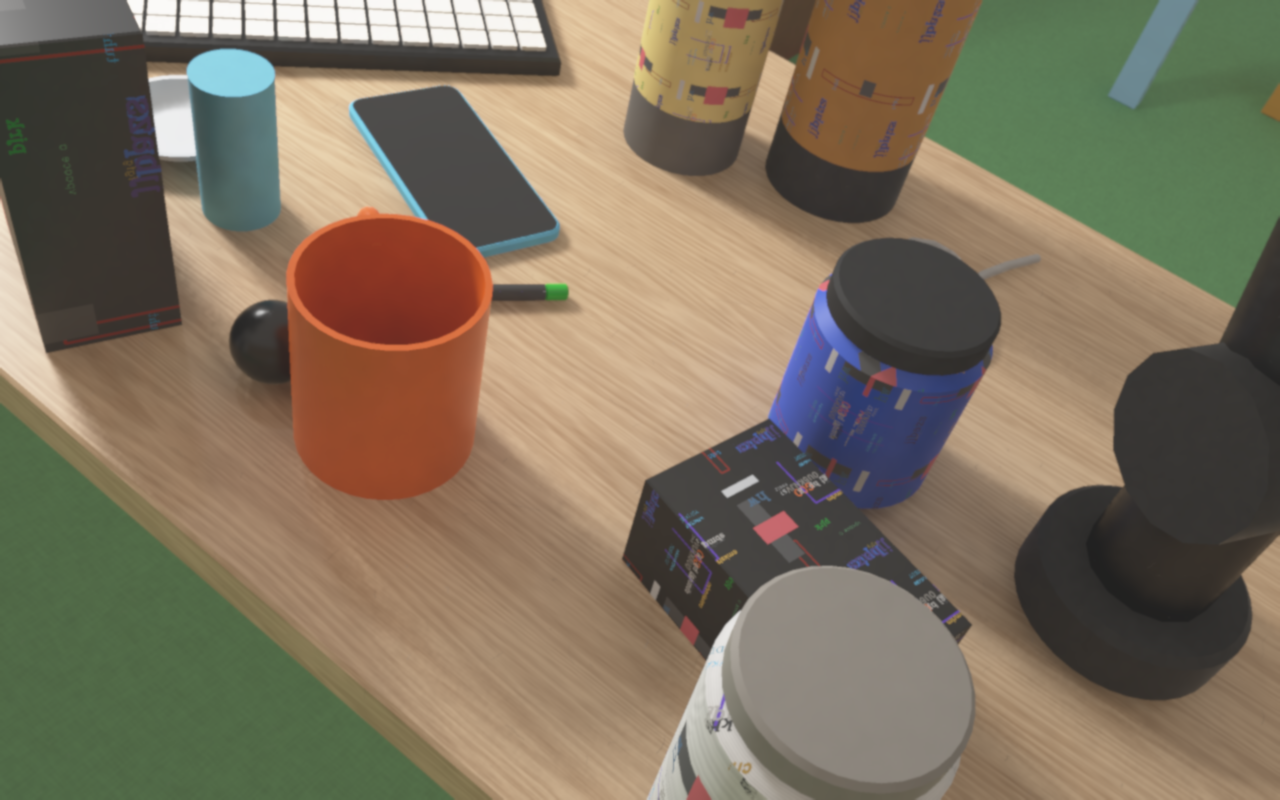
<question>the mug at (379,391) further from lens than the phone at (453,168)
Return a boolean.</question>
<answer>False</answer>
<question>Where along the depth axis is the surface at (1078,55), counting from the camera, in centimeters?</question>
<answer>258.3 cm</answer>
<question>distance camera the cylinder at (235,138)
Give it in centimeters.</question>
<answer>59.0 cm</answer>
